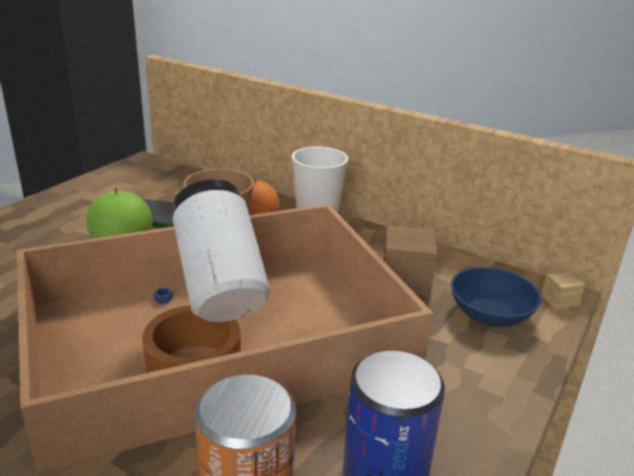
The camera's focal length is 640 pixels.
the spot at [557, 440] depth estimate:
39.0 inches
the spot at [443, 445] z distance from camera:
23.0 inches
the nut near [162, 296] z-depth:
29.5 inches
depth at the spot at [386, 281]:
27.8 inches
